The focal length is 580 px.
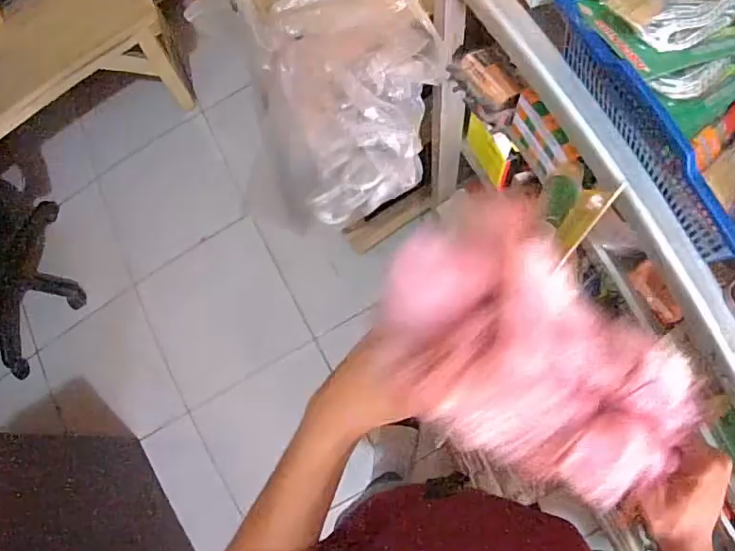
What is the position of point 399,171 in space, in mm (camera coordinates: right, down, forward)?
(43, -147, 816)

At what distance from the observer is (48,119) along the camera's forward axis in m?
1.701

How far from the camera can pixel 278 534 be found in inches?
13.58

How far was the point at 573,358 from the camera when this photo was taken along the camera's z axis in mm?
256

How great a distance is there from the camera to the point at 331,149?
2.553ft

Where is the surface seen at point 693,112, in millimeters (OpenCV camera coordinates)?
(258, -137, 400)

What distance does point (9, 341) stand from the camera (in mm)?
1554

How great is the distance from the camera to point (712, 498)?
357 mm

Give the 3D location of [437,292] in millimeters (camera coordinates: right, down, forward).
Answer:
(30, 7, 247)

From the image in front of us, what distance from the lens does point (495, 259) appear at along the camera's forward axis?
242 mm

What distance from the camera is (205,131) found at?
1.728 metres

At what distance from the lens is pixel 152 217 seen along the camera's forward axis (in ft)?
5.473
